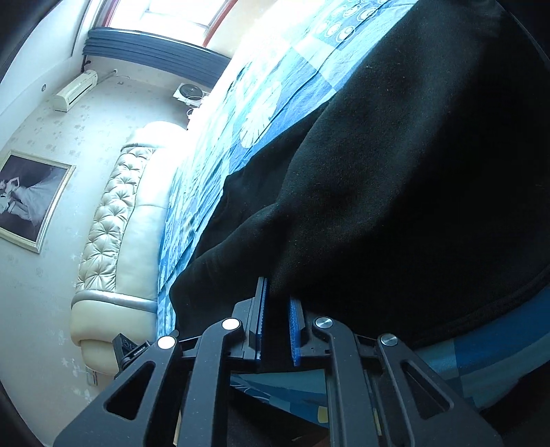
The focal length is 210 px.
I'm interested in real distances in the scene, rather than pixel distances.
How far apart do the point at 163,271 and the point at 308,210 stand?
101.5cm

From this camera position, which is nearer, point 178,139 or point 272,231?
point 272,231

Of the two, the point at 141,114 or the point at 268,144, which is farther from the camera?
the point at 141,114

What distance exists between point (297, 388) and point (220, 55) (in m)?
3.233

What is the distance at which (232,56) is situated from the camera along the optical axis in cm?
213.9

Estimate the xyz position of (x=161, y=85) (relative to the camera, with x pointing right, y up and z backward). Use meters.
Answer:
(-1.740, 2.145, -2.215)

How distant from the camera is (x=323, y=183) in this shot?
0.334 feet

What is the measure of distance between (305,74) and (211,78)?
2989 mm

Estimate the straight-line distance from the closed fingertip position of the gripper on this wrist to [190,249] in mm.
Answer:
442

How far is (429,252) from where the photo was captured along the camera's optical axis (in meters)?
0.079

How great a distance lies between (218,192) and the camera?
386mm

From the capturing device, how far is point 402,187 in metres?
0.076

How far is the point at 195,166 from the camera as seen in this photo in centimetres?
76.1

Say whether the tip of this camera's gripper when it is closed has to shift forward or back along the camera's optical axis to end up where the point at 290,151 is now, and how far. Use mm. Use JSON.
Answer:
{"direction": "forward", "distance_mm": 51}

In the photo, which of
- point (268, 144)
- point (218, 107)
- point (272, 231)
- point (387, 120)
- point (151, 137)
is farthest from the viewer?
point (151, 137)

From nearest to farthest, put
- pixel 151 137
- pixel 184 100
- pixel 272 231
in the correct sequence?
pixel 272 231 < pixel 151 137 < pixel 184 100

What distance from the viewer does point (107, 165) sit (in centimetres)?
138.4

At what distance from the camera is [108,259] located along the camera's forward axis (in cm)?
92.7

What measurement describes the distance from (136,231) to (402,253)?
136.5 cm

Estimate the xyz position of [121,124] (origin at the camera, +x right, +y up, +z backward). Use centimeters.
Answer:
(-173.5, 116.2, -162.3)

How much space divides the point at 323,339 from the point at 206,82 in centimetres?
326.9

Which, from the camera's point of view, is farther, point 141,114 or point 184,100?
point 184,100

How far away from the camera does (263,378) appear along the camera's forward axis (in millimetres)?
163

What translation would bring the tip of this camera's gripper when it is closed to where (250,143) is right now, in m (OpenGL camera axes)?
(-0.045, 0.173, -0.181)

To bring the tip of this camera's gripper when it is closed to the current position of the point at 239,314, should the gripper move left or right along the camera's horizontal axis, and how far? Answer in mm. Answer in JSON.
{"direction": "left", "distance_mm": 19}

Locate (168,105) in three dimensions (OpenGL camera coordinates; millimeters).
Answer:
(-1437, 1638, -2143)

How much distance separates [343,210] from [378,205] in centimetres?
1.8
